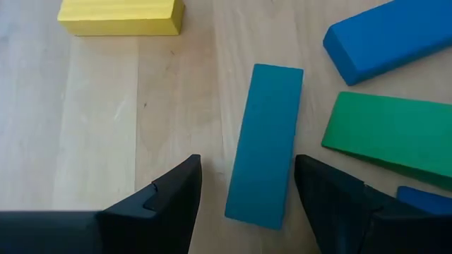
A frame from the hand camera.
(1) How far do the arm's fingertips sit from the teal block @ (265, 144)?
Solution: Roughly 1.9 centimeters
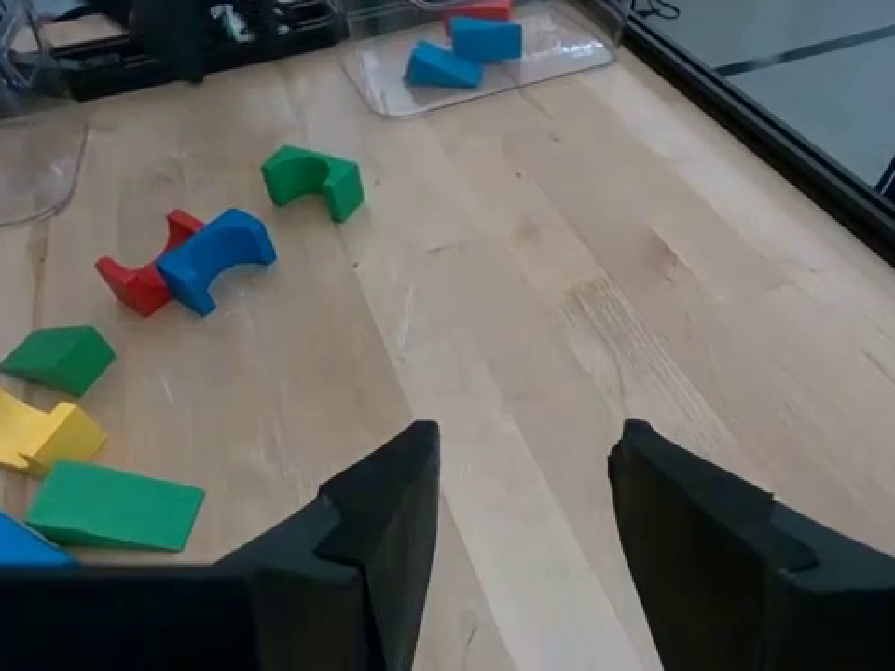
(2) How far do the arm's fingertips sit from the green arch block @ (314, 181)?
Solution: Roughly 35.4 centimeters
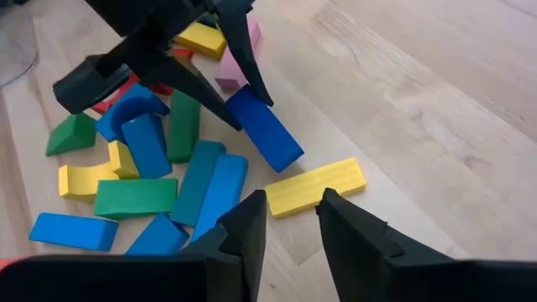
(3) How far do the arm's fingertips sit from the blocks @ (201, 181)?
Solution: Roughly 13.3 centimeters
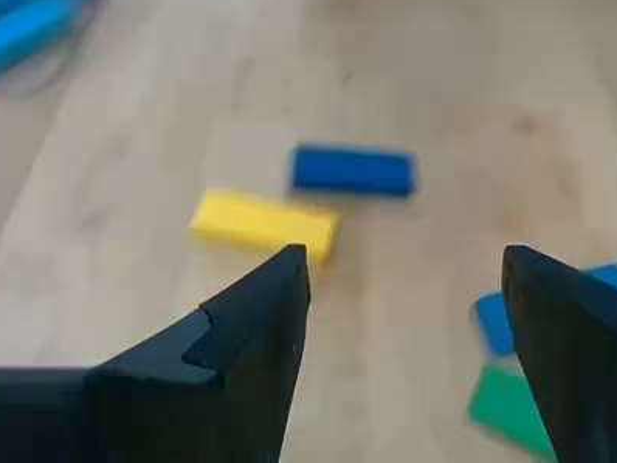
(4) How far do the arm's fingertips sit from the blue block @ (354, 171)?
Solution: Roughly 18.4 centimeters
